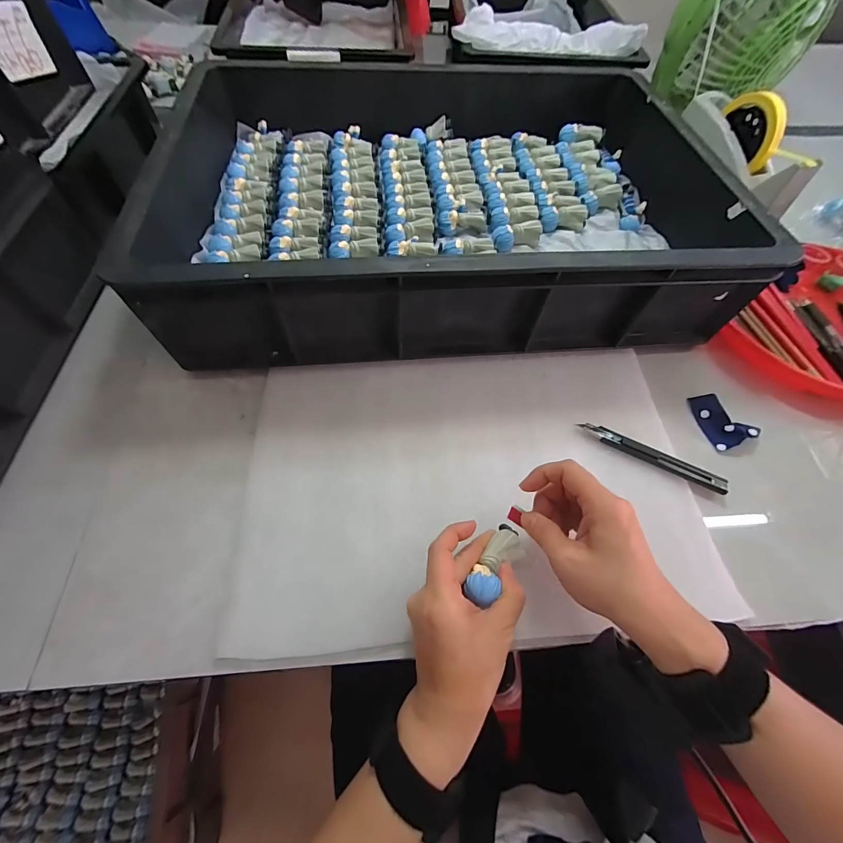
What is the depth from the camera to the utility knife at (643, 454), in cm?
35.1
